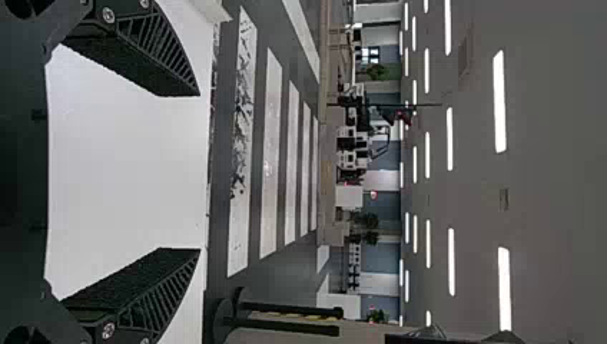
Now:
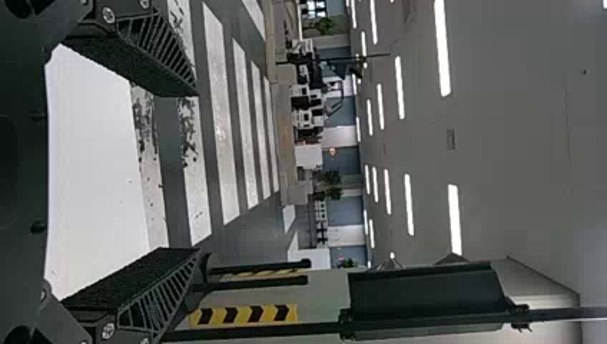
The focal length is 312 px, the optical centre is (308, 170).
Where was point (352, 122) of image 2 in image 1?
[396, 167]
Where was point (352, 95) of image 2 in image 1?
[398, 140]
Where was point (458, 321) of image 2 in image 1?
out of view
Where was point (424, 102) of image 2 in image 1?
[476, 156]
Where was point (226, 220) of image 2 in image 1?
[263, 254]
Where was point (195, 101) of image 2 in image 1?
[249, 136]
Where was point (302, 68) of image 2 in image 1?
[351, 110]
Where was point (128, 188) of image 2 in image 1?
[194, 231]
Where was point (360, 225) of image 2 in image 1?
[394, 275]
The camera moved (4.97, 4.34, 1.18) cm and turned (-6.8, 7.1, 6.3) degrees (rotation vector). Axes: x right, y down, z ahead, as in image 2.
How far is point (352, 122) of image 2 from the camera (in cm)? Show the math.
In image 1: (396, 167)
Lens distortion: small
Corrected for the turn = (396, 167) rotated by (6.8, -7.1, -6.3) degrees = (353, 123)
Parallax in x = 353 − 352 = 1 px, too small to triangulate
Depth ≈ 1173.9 cm
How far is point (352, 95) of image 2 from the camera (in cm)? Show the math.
In image 1: (398, 140)
Lens distortion: small
Corrected for the turn = (398, 140) rotated by (6.8, -7.1, -6.3) degrees = (353, 96)
Parallax in x = 353 − 352 = 1 px, too small to triangulate
Depth ≈ 1161.4 cm
